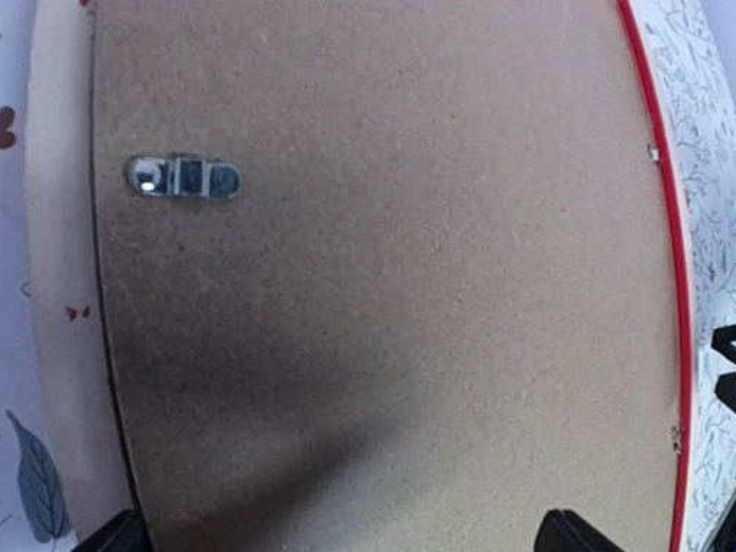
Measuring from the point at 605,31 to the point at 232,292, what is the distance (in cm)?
28.2

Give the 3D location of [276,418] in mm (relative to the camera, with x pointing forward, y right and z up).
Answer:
(128, -24, -38)

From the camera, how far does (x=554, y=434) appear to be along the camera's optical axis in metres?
0.194

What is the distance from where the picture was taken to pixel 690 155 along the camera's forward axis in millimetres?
343

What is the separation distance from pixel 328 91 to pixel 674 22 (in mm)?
440

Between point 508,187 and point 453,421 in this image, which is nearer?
point 453,421

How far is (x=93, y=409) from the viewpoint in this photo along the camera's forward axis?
3.98 inches

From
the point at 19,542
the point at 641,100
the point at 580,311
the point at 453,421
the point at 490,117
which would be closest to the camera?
the point at 19,542

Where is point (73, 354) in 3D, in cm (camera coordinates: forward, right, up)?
(10.0, -6.9, -1.8)

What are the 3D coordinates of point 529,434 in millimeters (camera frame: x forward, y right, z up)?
(184, 65, -63)

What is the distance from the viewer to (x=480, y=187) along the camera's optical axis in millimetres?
181

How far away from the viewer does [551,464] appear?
19.2 cm

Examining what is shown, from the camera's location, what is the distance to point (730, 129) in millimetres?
452

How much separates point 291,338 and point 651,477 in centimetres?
25.4

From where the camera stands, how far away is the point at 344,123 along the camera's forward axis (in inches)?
5.90

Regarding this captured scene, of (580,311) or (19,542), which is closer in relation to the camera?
(19,542)

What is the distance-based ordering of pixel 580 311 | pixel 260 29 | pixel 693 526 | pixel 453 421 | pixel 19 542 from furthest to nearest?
pixel 693 526 > pixel 580 311 > pixel 453 421 > pixel 260 29 > pixel 19 542

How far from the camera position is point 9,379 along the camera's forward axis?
9.5 centimetres

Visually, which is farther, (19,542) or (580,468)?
(580,468)

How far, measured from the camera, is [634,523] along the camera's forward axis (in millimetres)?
241

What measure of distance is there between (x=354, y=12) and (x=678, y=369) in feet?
0.955

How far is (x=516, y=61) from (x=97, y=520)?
23.3 cm

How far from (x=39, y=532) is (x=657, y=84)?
0.416 m
